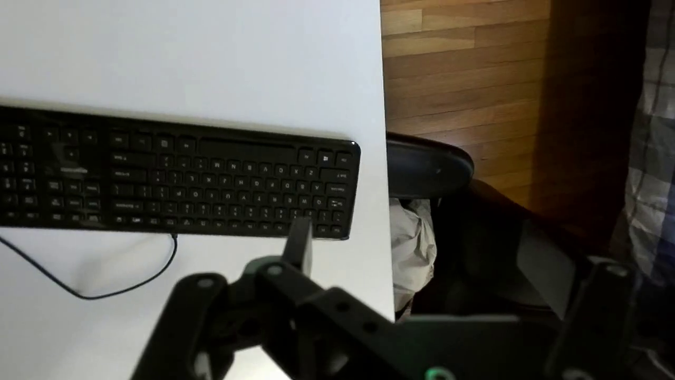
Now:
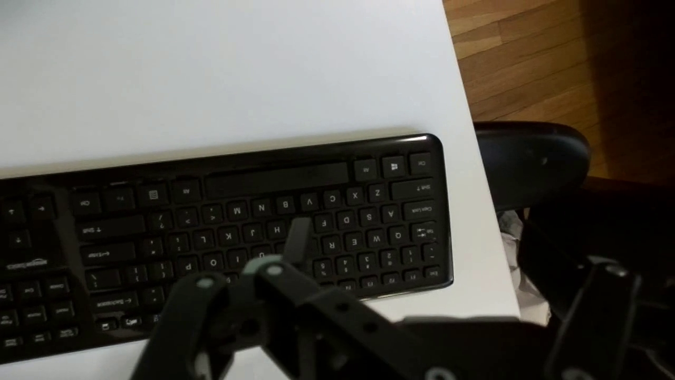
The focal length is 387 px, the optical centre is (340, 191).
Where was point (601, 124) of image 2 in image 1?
[537, 137]
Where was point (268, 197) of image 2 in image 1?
[239, 160]
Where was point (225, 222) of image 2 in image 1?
[208, 170]
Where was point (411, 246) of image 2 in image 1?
[326, 210]
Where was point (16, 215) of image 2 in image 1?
[72, 138]
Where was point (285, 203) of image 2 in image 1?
[249, 167]
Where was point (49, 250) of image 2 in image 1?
[90, 165]
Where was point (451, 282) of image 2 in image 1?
[348, 237]
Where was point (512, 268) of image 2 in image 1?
[408, 237]
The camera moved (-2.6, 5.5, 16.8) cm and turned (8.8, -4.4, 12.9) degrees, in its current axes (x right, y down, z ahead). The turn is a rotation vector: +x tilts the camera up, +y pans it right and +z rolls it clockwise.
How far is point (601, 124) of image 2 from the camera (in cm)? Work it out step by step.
Match in image 1: (537, 137)
Lens distortion: small
Corrected for the turn = (537, 137) rotated by (-8.8, 4.4, -12.9) degrees = (561, 148)
Parallax in x = 561 - 601 = -40 px
Pixels from centre = 561 - 340 = 221 px
Depth = (focal length * move right - pixels from centre * move ahead) / parallax = (387 * (-2.6) - 221 * 16.8) / (-40) = (-1006.2 - 3712.8) / (-40) = -4719 / (-40) = 118.0 cm
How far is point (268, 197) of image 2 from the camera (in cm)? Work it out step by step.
Match in image 1: (239, 160)
Lens distortion: small
Corrected for the turn = (239, 160) rotated by (-8.8, 4.4, -12.9) degrees = (272, 239)
Parallax in y = 239 - 197 = 42 px
Pixels from centre = 239 - 191 = 48 px
Depth = (focal length * move down - pixels from centre * move ahead) / parallax = (387 * 5.5 - 48 * 16.8) / 42 = (2128.5 - 806.4) / 42 = 1322.1 / 42 = 31.5 cm
